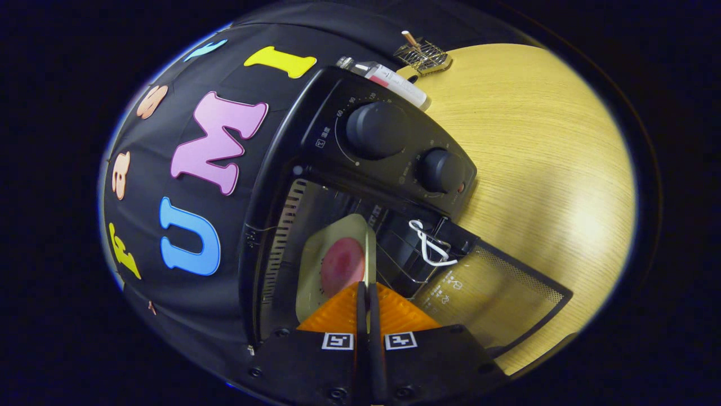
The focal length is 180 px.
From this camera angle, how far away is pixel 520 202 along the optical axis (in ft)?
0.454

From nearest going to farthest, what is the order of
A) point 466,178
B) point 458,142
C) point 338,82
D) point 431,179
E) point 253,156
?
point 338,82
point 431,179
point 466,178
point 458,142
point 253,156

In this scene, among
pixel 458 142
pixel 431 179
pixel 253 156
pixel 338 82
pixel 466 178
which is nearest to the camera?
pixel 338 82

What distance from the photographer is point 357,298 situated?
112mm

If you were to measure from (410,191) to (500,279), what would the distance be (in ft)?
0.450

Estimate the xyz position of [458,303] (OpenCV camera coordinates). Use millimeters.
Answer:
(101, 117, 159)

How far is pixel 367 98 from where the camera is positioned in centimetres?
8.6

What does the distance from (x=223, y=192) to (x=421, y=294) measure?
2.174 feet

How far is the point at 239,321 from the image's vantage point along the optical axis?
590 millimetres

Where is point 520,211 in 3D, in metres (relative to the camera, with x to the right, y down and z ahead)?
(0.155, 0.001, 0.137)

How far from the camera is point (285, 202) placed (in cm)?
9.4

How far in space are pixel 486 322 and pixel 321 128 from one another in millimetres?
234

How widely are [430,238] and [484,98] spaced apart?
0.826 feet

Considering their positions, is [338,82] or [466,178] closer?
[338,82]

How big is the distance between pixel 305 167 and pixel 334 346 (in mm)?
99

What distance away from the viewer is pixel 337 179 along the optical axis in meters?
0.101

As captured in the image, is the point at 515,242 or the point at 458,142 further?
the point at 458,142

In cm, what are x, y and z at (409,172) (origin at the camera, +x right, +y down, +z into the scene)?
(3.0, -3.0, 12.0)

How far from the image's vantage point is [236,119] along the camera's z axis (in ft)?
1.457

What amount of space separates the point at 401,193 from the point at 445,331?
0.331ft

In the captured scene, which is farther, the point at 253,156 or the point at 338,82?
the point at 253,156

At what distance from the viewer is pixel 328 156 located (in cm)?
9.1

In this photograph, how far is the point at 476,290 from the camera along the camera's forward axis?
0.150 metres
